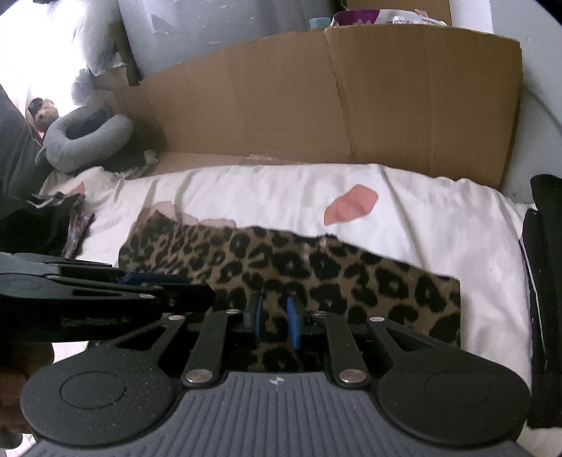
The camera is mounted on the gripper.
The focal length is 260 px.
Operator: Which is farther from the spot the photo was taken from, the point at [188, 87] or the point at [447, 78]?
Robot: My answer is the point at [188, 87].
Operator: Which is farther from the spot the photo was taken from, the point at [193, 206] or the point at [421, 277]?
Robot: My answer is the point at [193, 206].
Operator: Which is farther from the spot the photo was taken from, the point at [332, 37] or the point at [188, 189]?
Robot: My answer is the point at [188, 189].
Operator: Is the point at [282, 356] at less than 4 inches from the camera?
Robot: No
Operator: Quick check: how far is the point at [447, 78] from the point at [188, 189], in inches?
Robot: My estimate is 15.7 inches.
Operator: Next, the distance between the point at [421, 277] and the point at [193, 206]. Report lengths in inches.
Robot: ~12.3 inches
